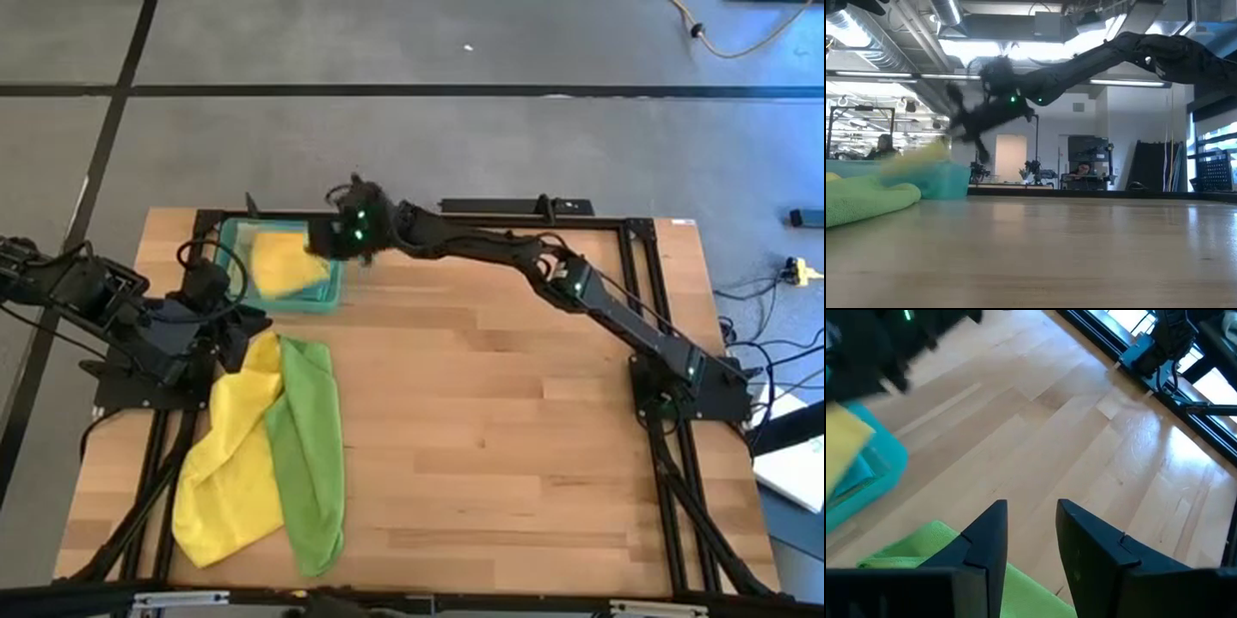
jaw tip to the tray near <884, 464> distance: 28.3 centimetres
